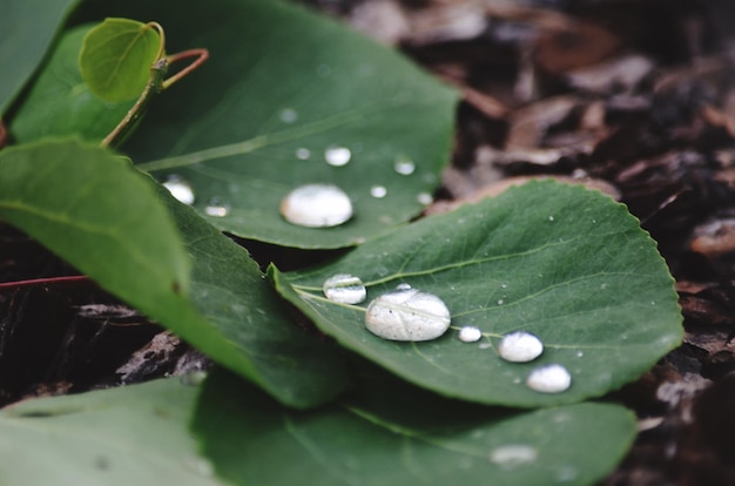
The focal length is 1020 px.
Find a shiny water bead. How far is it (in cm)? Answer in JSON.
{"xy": [408, 316], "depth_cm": 10.7}
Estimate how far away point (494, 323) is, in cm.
10.7
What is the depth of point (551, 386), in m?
0.098
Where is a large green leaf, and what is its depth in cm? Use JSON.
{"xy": [514, 288], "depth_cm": 11.1}
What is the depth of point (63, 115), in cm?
12.4
